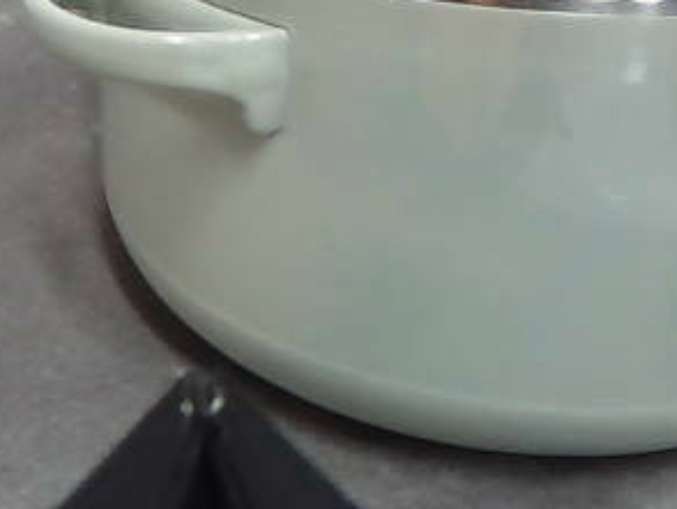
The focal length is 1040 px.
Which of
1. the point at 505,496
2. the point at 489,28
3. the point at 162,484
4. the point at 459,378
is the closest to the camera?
the point at 162,484

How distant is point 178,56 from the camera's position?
8.28 inches

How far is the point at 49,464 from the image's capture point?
10.75 inches

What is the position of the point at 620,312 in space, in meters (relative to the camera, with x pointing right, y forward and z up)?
(0.059, 0.235, -0.012)

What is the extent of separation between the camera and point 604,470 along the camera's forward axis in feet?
0.944

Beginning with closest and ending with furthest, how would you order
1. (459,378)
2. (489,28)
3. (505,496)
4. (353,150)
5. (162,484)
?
(162,484), (489,28), (353,150), (459,378), (505,496)

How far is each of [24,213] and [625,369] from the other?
0.716 ft

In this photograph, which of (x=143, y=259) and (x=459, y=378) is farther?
(x=143, y=259)

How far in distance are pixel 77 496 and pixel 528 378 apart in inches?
6.38

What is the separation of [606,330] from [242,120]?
0.298 feet

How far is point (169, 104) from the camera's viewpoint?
24.7 cm

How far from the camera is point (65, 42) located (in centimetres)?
21.6

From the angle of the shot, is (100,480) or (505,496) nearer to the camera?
(100,480)

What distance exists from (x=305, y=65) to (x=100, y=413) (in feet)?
0.414

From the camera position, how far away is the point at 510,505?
27.5 centimetres

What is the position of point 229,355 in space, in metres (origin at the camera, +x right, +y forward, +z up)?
(-0.030, 0.285, -0.028)

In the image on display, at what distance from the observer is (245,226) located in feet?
0.816

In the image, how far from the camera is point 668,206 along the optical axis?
0.221 metres

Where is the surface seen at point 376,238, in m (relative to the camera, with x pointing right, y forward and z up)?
(0.008, 0.232, 0.004)

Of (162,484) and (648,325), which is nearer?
(162,484)

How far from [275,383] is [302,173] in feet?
0.232

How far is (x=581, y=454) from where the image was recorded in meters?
0.266

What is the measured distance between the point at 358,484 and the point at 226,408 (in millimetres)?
164
